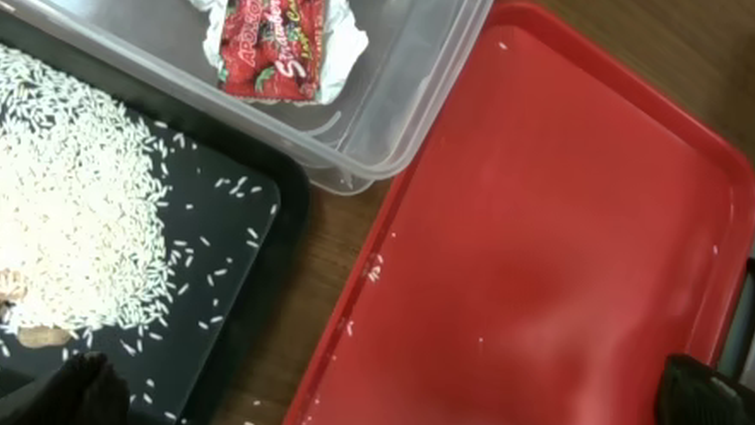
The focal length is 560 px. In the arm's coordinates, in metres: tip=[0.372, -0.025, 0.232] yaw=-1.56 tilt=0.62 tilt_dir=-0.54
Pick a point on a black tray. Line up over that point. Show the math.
Black tray: pixel (228, 230)
Spot straight below the gripper: (243, 268)
Error right in the picture ≈ -0.009 m
Error up in the picture ≈ 0.021 m
Picture right, in the arm's axes = (cos(yaw), sin(yaw)) = (cos(-1.56), sin(-1.56)) = (0.011, -1.000)
Picture up, in the arm's axes = (-sin(yaw), cos(yaw)) = (1.000, 0.011)
Move = error right × picture right + error up × picture up = -0.009 × (0.011, -1.000) + 0.021 × (1.000, 0.011) = (0.021, 0.009) m
Target = tip + move = (0.372, -0.025) + (0.021, 0.009) = (0.393, -0.016) m
Distance to move = √(0.021² + 0.009²) = 0.023 m
Already lined up (within 0.02 m)? 0.023 ≥ 0.02, so no
